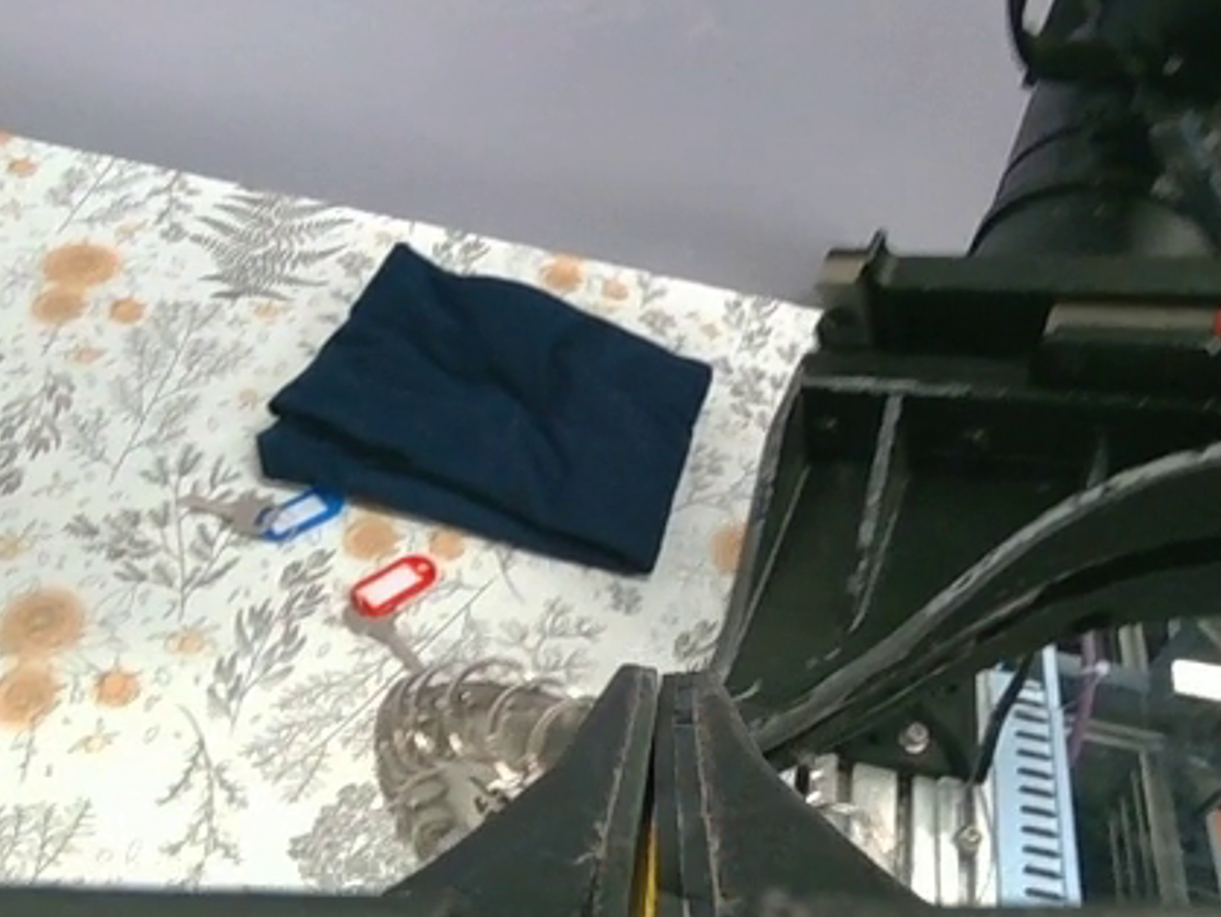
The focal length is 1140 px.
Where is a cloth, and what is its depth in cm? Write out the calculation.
Location: (480, 404)
Endpoints: (320, 357), (683, 468)
Apparent size = √((683 − 320)² + (468 − 357)²) = 380 px
True size ≈ 21.5 cm
Depth = focal length × true size / apparent size = 1140 × 21.5 / 380 = 64.5 cm
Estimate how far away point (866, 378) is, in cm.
22.3
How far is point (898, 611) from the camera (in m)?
0.208
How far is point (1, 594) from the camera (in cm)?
54.0
